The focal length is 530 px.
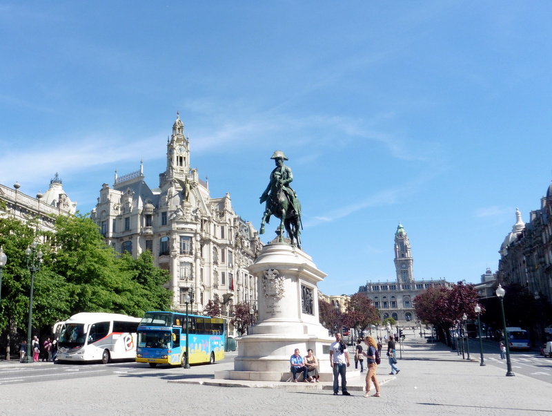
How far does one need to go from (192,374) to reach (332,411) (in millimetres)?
13161

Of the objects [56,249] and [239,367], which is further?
[56,249]

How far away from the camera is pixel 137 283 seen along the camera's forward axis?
182ft

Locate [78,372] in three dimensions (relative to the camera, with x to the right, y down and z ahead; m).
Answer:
(-9.68, 8.06, 26.09)

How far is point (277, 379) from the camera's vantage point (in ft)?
60.0

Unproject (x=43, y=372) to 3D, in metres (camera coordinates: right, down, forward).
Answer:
(-11.25, 7.95, 25.73)

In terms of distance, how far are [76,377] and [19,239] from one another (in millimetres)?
18136

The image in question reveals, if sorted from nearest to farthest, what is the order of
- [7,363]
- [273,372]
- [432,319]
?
[273,372] < [7,363] < [432,319]

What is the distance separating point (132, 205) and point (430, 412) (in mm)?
70983

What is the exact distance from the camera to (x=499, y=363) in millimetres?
37531

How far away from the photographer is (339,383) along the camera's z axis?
18250 mm

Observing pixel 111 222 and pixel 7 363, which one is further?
pixel 111 222

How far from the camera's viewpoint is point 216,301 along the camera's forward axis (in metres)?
73.4

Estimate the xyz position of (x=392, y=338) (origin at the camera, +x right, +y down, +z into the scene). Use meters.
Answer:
(6.16, 6.89, 28.23)

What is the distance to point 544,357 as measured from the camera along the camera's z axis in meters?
44.3

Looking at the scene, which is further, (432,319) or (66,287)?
(432,319)

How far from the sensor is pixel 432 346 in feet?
236

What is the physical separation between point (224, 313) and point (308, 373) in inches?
2499

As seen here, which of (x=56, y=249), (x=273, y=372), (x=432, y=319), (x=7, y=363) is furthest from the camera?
(x=432, y=319)

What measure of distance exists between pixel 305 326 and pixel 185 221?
56438 mm

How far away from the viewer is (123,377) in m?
22.7

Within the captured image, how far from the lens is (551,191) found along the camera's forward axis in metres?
75.2

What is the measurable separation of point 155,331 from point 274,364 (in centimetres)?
1369
